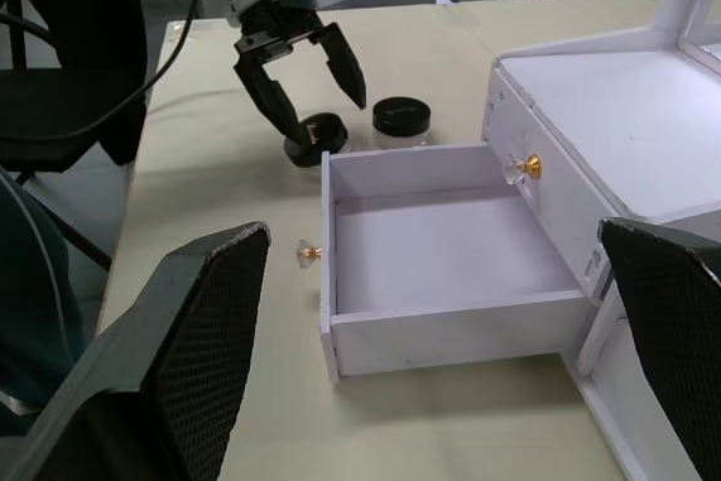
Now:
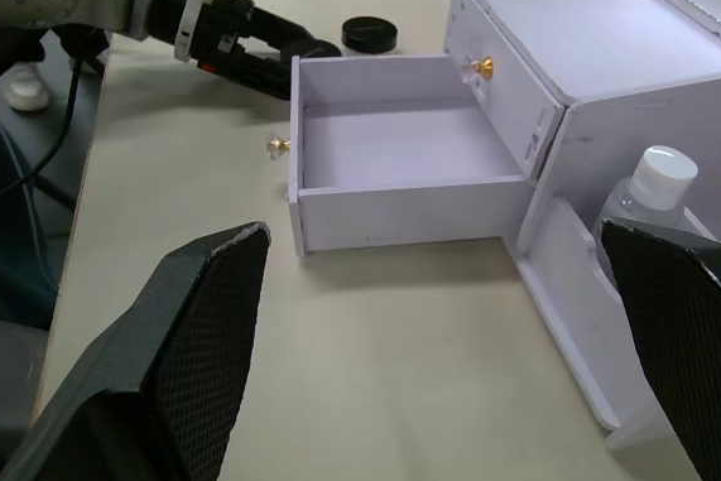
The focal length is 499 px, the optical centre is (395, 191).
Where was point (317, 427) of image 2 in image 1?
out of view
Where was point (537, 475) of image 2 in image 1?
out of view
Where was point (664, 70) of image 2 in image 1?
out of view
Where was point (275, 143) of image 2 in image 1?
[305, 251]
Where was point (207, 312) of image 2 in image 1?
on the gripper
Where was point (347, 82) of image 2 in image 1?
[381, 176]
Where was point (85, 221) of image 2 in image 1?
hidden
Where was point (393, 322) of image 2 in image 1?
[441, 465]
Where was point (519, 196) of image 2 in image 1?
[579, 313]
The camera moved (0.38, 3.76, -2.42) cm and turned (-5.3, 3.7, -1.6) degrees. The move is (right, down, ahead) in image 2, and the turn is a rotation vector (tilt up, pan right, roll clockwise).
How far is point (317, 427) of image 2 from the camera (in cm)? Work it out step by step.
Match in image 1: out of view, so can't triangulate
Depth by eye ≈ 22.9 cm
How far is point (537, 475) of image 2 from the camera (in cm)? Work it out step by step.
Match in image 1: out of view, so can't triangulate
Depth by eye ≈ 22.2 cm
